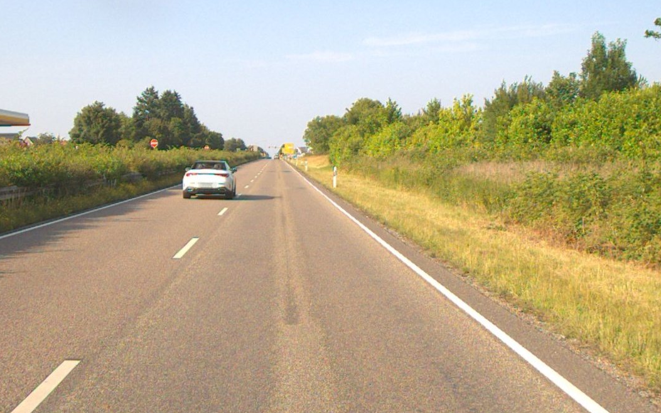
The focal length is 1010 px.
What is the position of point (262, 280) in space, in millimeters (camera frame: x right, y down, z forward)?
(-869, 902, 13041)

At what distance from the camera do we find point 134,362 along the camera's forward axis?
7.74m

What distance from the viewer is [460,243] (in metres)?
18.6

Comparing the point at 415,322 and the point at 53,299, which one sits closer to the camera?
the point at 415,322

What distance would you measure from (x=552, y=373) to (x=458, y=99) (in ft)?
241

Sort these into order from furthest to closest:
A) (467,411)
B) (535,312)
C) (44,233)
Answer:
1. (44,233)
2. (535,312)
3. (467,411)

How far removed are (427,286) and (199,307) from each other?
3160mm

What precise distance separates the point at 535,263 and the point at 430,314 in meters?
5.37

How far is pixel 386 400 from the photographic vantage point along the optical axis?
259 inches

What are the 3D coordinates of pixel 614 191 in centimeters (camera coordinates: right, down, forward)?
(727, -39, 2618)

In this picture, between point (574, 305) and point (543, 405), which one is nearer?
point (543, 405)

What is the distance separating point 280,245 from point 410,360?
34.7 ft

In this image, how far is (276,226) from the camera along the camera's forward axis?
76.5 ft

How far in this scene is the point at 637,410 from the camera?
650 centimetres

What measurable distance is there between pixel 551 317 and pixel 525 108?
5917 cm

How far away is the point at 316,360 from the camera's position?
7.91 m

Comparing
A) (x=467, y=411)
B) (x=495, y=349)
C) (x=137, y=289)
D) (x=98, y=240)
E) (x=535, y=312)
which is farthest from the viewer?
(x=98, y=240)

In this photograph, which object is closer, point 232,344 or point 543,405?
point 543,405

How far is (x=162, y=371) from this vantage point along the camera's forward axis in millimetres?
7347

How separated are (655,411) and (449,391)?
131 cm

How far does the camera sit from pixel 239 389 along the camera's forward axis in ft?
22.5

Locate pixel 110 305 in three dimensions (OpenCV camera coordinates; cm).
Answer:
(-229, 98, 1053)

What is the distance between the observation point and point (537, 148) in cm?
5361
